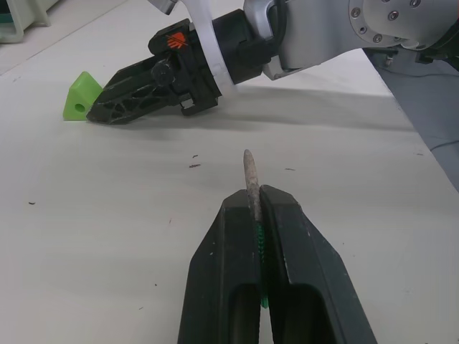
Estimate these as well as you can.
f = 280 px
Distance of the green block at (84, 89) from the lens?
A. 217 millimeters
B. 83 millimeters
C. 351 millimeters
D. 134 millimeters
A
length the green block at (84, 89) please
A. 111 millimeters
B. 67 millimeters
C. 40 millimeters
C
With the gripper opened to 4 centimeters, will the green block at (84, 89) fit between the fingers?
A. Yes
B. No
A
